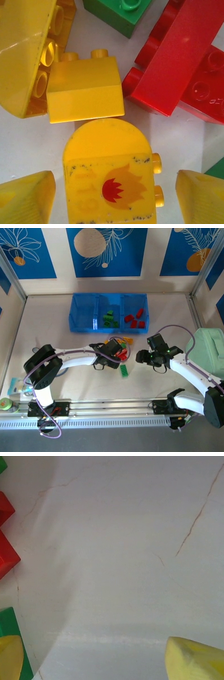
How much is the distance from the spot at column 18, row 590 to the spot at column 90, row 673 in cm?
8.5 centimetres.
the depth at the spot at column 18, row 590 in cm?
17.2 centimetres.
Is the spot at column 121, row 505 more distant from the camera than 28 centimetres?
No.
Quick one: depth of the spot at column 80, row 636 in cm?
16.3 centimetres.
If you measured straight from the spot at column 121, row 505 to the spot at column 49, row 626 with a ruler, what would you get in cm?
10.5 centimetres.
